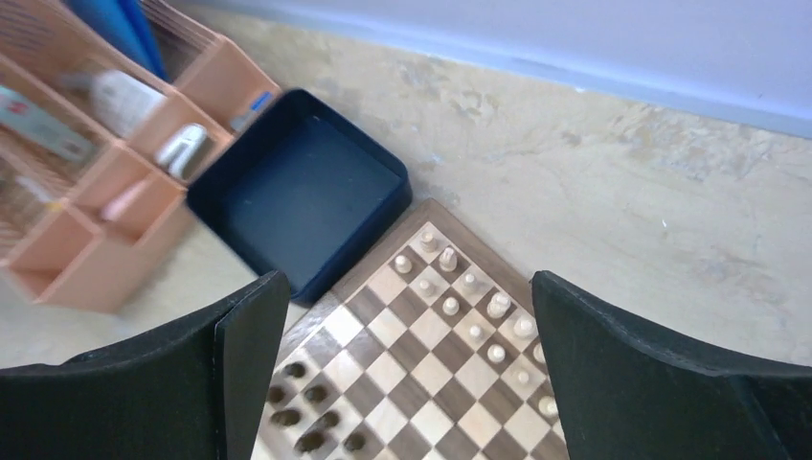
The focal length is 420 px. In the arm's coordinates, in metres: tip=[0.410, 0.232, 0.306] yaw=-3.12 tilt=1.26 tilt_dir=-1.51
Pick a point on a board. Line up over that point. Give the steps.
Board: pixel (432, 402)
Where the gripper would land: (446, 351)
Error right in the image ≈ -0.014 m
Error up in the image ≈ -0.046 m
Image right, in the arm's axes = (cos(yaw), sin(yaw)) = (cos(-3.12), sin(-3.12)) = (-1.000, -0.022)
Image up, in the arm's axes = (-sin(yaw), cos(yaw)) = (0.022, -1.000)
Move = error right · image right + error up · image up = -0.014 · (-1.000, -0.022) + (-0.046) · (0.022, -1.000) = (0.013, 0.046) m
Target = tip + move = (0.410, 0.232) + (0.013, 0.046) = (0.423, 0.278) m
Length of the move = √(0.013² + 0.046²) = 0.048 m
Lined up to begin with (within 0.02 m)? 0.048 ≥ 0.02, so no
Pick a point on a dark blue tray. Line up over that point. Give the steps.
Dark blue tray: pixel (300, 196)
Where the gripper would land: (446, 351)
Error right in the image ≈ -0.167 m
Error up in the image ≈ 0.180 m
Image right, in the arm's axes = (cos(yaw), sin(yaw)) = (cos(-3.12), sin(-3.12)) = (-1.000, -0.022)
Image up, in the arm's axes = (-sin(yaw), cos(yaw)) = (0.022, -1.000)
Move = error right · image right + error up · image up = -0.167 · (-1.000, -0.022) + 0.180 · (0.022, -1.000) = (0.171, -0.176) m
Target = tip + move = (0.410, 0.232) + (0.171, -0.176) = (0.581, 0.056) m
Length of the move = √(0.171² + (-0.176)²) = 0.245 m
Lined up to begin with (within 0.02 m)? 0.245 ≥ 0.02, so no
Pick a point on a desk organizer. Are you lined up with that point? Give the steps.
Desk organizer: pixel (75, 264)
Where the gripper would land: (446, 351)
Error right in the image ≈ -0.352 m
Error up in the image ≈ 0.078 m
Image right, in the arm's axes = (cos(yaw), sin(yaw)) = (cos(-3.12), sin(-3.12)) = (-1.000, -0.022)
Image up, in the arm's axes = (-sin(yaw), cos(yaw)) = (0.022, -1.000)
Move = error right · image right + error up · image up = -0.352 · (-1.000, -0.022) + 0.078 · (0.022, -1.000) = (0.354, -0.070) m
Target = tip + move = (0.410, 0.232) + (0.354, -0.070) = (0.764, 0.162) m
Length of the move = √(0.354² + (-0.070)²) = 0.361 m
Lined up (within 0.02 m)? 0.361 ≥ 0.02, so no
